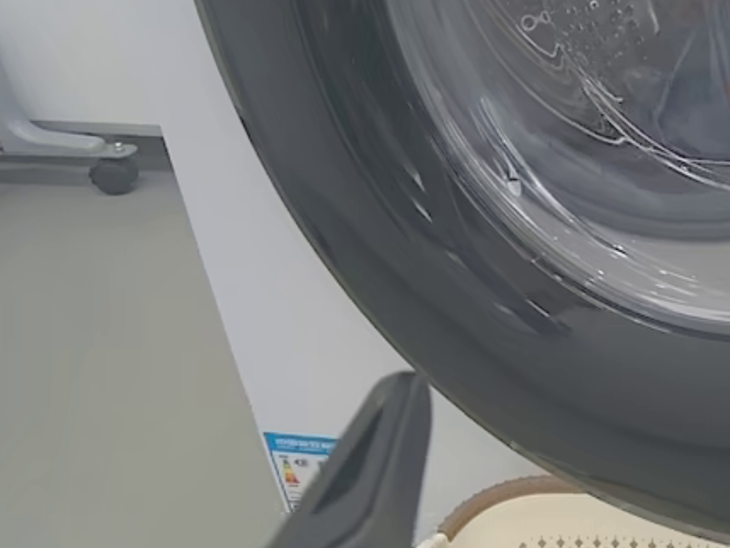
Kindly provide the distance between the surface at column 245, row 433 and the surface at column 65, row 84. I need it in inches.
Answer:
26.6
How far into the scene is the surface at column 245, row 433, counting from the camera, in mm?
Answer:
816
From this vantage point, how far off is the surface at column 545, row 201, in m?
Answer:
0.450
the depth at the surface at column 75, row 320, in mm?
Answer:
1011
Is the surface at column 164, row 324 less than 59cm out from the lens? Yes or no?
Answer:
no
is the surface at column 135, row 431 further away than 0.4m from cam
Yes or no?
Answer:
yes
